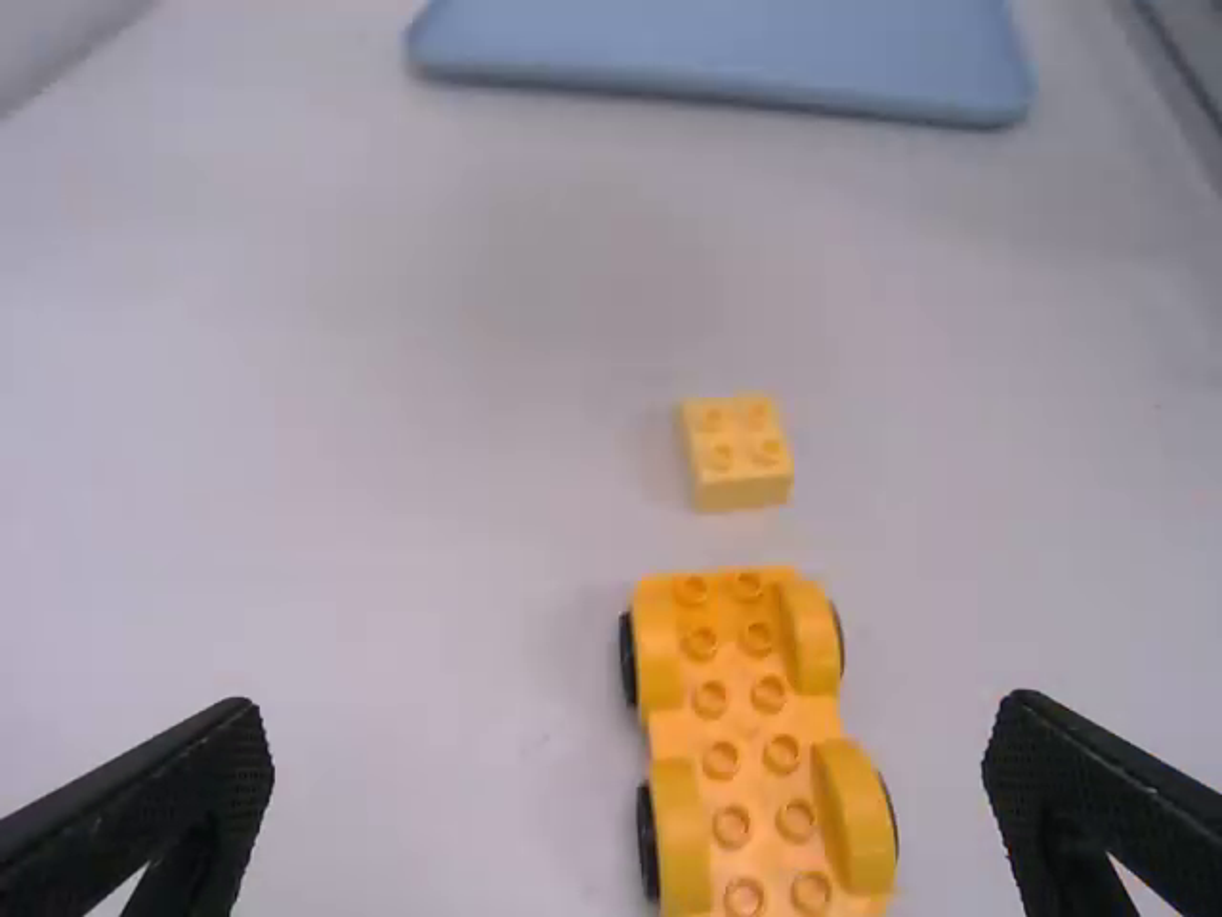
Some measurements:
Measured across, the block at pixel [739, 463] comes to 3.4 cm.
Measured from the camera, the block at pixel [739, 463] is 25.1 cm away.
